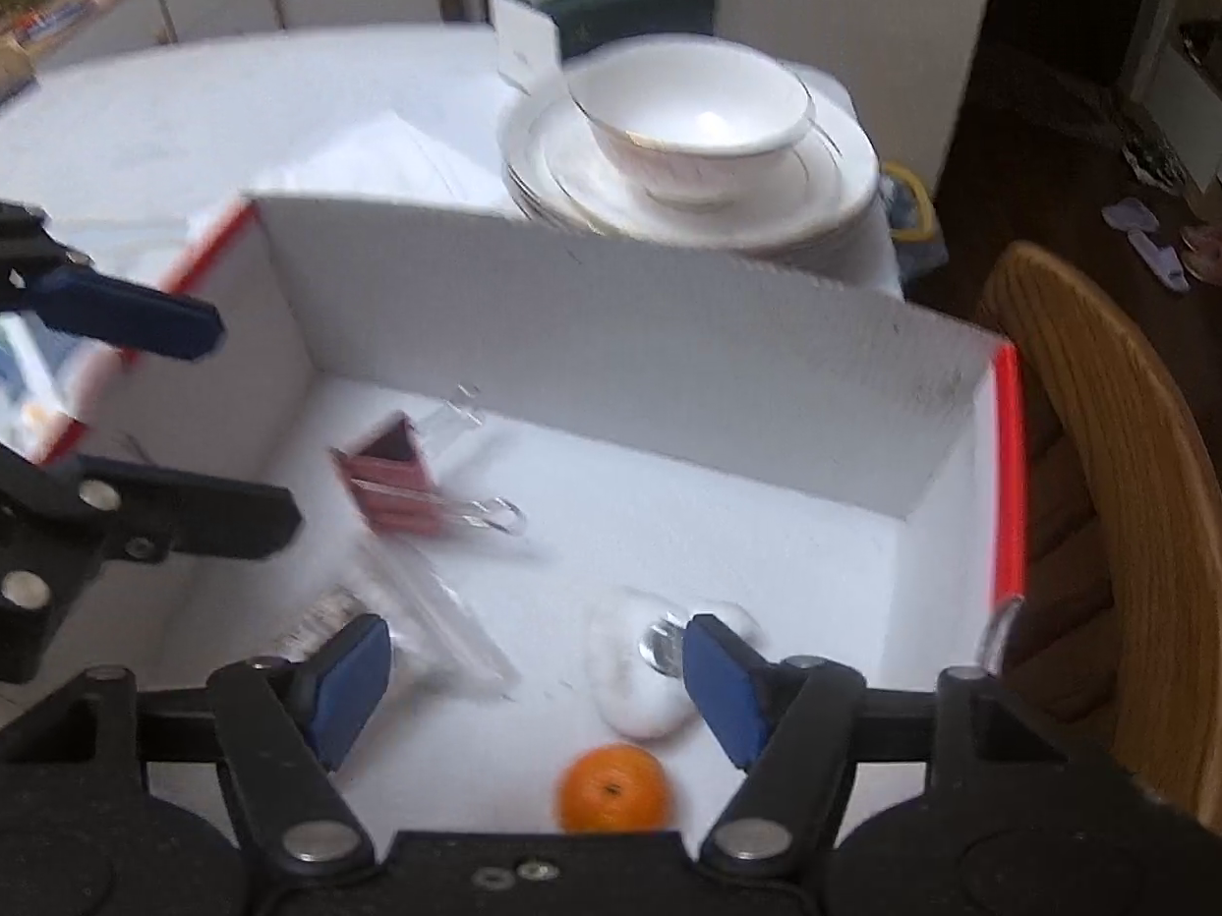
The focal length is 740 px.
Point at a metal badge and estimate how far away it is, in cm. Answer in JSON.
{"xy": [640, 661], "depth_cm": 22.8}
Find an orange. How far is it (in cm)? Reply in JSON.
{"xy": [613, 789], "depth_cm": 20.3}
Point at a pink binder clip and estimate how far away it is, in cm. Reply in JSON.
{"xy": [398, 481], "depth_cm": 25.6}
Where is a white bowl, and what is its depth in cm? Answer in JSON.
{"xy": [693, 121], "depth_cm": 34.4}
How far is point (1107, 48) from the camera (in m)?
1.802
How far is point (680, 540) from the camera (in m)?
0.279
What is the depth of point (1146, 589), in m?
0.256
